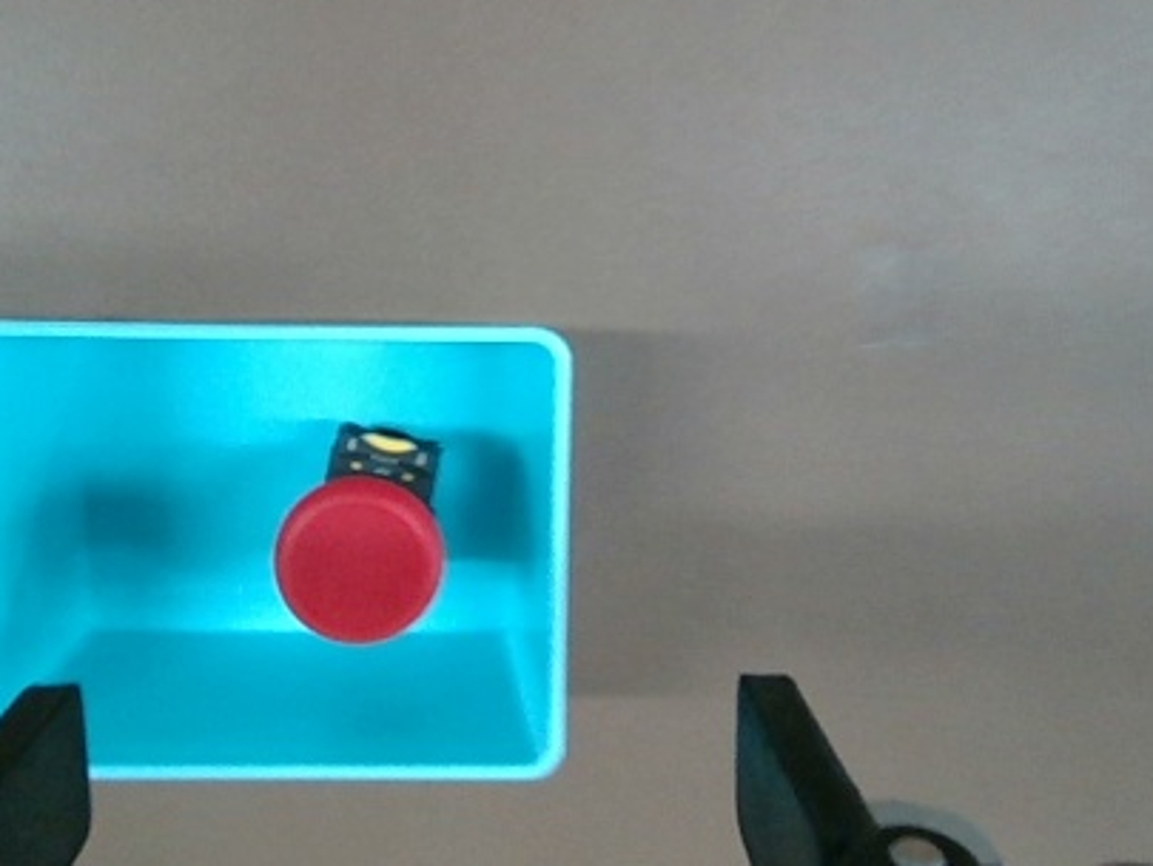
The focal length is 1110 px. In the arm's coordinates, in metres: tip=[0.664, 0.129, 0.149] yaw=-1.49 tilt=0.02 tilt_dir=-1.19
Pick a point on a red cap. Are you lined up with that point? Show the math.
Red cap: at (357, 556)
Going straight down, the gripper lands at: (435, 539)
Gap right in the image ≈ -0.017 m
Gap up in the image ≈ -0.003 m
Image right, in the arm's axes = (cos(yaw), sin(yaw)) = (cos(-1.49), sin(-1.49)) = (0.081, -0.997)
Image up, in the arm's axes = (-sin(yaw), cos(yaw)) = (0.997, 0.081)
Move = gap right × image right + gap up × image up = -0.017 × (0.081, -0.997) + (-0.003) × (0.997, 0.081) = (-0.004, 0.017) m
New position = tip + move = (0.664, 0.129) + (-0.004, 0.017) = (0.660, 0.146) m
Length of the move = √((-0.004)² + 0.017²) = 0.017 m
Lined up (within 0.02 m)? 0.017 < 0.02, so yes
